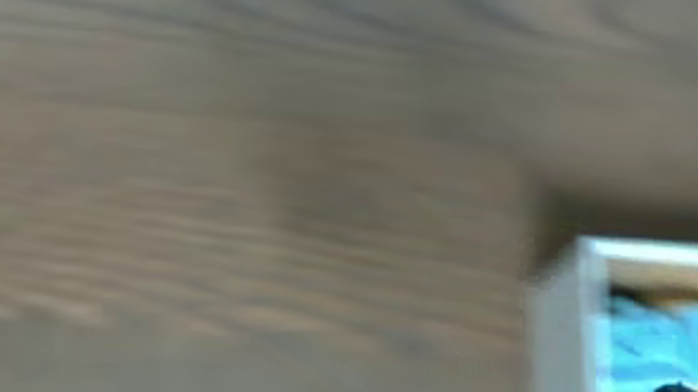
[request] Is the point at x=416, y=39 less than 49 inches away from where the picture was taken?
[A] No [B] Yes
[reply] B
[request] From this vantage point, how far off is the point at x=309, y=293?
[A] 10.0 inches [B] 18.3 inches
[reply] B
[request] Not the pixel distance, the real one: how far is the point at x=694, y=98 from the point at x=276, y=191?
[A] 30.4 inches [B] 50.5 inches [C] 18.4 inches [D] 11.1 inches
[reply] D
